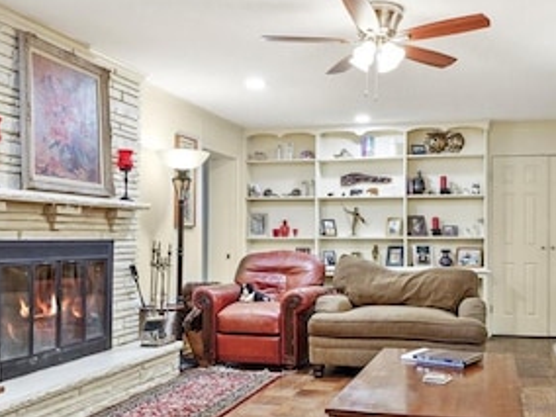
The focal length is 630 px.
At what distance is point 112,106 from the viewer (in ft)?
15.3

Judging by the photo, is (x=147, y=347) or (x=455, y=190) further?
(x=455, y=190)

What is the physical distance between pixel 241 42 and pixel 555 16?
188 centimetres

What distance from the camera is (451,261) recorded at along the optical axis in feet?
21.7

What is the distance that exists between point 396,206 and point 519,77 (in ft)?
8.09

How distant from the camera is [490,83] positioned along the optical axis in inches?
195

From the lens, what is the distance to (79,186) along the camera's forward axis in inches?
164

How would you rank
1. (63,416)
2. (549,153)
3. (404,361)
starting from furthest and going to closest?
(549,153) → (63,416) → (404,361)

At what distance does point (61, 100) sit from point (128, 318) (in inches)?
62.3

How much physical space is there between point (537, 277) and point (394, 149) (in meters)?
2.07

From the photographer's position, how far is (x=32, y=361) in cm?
374

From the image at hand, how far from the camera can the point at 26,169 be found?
3774mm

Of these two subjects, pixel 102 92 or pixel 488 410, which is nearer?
pixel 488 410

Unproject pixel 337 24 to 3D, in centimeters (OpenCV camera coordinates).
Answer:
(36, -104, 372)

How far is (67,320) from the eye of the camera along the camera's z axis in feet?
13.5

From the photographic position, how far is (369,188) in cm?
696

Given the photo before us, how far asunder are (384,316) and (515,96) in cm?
227

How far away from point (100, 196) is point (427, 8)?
7.84 ft

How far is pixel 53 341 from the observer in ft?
13.1

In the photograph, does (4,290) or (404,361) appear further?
(4,290)

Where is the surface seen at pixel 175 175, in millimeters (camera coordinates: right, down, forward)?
(-864, -271, 5698)

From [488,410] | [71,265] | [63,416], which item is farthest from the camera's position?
[71,265]

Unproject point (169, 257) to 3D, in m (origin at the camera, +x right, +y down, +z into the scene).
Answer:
(-0.92, 0.44, 5.66)
